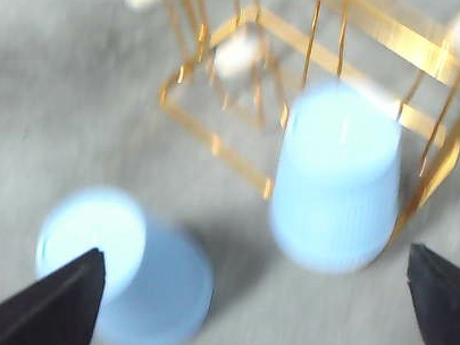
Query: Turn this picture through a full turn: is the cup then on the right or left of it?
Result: right
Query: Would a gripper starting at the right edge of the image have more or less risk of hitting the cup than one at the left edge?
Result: more
